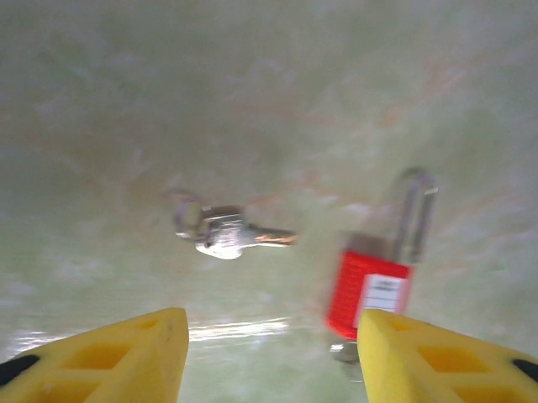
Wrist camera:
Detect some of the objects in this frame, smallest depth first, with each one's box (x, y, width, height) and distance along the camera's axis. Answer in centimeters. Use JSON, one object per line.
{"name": "silver key", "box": [196, 207, 101, 52], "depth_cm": 16.3}
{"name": "red padlock", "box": [327, 169, 111, 171], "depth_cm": 17.8}

